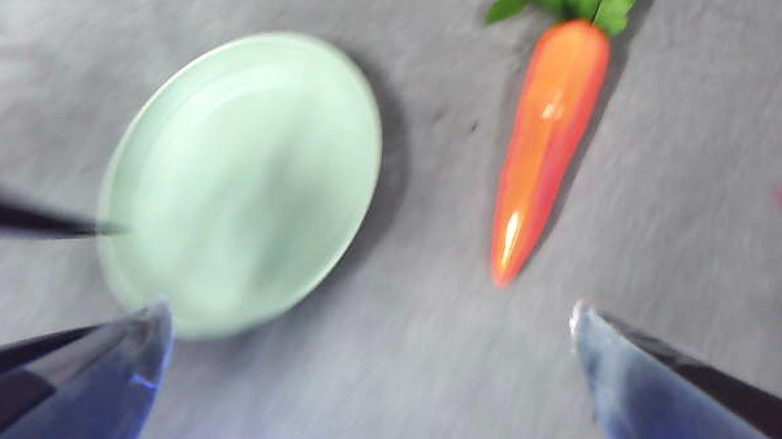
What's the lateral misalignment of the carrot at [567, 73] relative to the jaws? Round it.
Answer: 4 inches right.
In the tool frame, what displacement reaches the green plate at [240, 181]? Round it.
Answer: 4 inches left, then 2 inches down, then 10 inches forward.
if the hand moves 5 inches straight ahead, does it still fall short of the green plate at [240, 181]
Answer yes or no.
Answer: Yes.
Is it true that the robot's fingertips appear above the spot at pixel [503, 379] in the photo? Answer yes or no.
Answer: Yes.
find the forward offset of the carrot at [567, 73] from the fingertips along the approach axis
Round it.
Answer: 8 inches.
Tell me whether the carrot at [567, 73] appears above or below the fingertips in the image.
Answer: Above.
